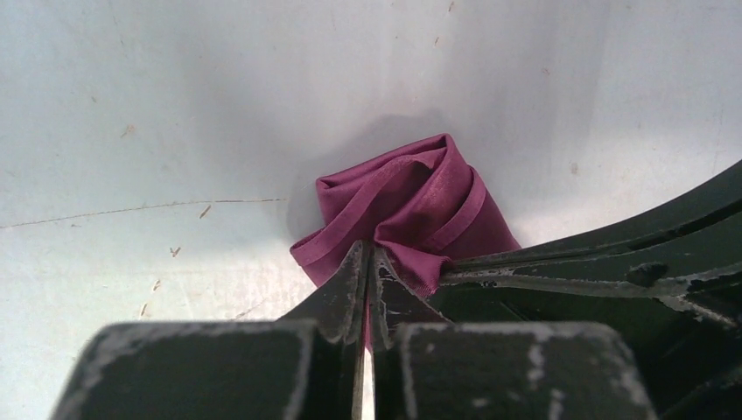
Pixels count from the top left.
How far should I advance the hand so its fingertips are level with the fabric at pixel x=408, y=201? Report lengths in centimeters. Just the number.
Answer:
1.9
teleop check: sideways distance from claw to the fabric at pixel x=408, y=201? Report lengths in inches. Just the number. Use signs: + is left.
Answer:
-0.6
